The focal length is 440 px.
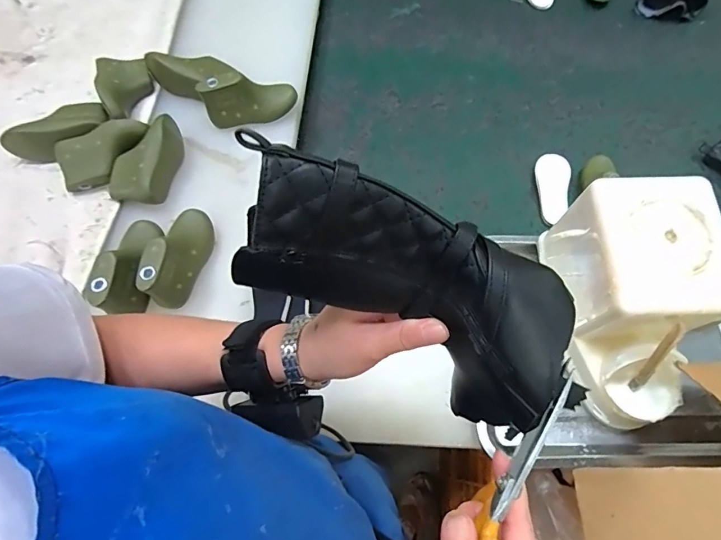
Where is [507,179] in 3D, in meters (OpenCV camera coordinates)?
(0.247, -0.151, 0.711)

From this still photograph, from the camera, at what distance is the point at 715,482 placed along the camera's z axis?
300 millimetres

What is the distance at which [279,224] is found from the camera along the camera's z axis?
0.691ft

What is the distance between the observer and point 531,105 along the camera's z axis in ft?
2.48

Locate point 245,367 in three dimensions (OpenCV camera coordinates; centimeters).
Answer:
(-8.0, 6.8, 31.6)

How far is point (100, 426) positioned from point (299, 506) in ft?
0.41

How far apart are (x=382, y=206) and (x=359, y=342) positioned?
0.313 feet

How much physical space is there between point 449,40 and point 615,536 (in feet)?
2.73

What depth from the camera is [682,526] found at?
305mm

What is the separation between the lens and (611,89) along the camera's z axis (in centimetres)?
76.9

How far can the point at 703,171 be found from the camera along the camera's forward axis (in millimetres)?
702

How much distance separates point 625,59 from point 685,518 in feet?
2.70

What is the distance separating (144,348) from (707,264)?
0.50 meters

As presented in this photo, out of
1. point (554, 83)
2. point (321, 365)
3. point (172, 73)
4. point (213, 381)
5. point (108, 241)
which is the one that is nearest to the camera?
point (321, 365)

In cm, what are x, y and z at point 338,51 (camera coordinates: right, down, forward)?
(-3.8, -41.7, 84.0)

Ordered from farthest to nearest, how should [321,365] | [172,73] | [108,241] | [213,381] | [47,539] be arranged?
1. [172,73]
2. [108,241]
3. [213,381]
4. [321,365]
5. [47,539]

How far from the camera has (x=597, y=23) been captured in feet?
2.81

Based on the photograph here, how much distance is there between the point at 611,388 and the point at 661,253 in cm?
16.4

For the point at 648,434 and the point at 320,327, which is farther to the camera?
the point at 648,434

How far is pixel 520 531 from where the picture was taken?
0.753ft

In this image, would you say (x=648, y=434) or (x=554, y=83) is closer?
(x=648, y=434)

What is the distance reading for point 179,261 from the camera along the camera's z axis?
0.56 metres

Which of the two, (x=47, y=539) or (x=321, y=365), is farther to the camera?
(x=321, y=365)
